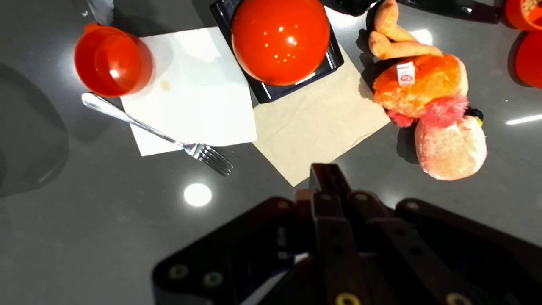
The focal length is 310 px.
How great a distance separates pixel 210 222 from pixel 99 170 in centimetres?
17.6

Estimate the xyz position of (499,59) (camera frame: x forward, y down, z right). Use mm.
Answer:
(388, -118, 284)

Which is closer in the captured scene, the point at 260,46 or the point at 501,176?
the point at 260,46

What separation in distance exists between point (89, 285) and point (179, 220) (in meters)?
0.22

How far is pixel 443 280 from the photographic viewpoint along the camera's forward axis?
75 mm

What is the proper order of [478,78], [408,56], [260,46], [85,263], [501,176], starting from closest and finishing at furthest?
[260,46]
[408,56]
[478,78]
[501,176]
[85,263]

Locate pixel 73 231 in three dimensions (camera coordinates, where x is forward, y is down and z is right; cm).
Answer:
(48.7, 12.2, -31.0)

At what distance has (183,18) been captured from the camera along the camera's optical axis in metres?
0.35

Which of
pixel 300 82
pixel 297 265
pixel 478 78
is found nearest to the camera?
pixel 297 265

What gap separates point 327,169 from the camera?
0.516 feet

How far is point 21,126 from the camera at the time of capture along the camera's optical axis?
0.40 meters

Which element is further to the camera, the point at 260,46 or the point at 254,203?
the point at 254,203

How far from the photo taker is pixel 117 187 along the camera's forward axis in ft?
1.49

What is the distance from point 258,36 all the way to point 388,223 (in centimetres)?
20.5

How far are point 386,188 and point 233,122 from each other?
25.0 centimetres

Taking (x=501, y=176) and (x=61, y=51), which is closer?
(x=61, y=51)

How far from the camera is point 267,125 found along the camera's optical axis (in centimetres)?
41.3

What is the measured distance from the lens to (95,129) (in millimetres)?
410

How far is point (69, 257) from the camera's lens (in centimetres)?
51.2

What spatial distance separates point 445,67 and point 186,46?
28.9cm

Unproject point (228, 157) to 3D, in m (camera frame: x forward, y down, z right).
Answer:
(0.435, 0.006, -0.061)

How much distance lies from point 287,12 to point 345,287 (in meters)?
0.23

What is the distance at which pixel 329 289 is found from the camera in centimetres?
7.2
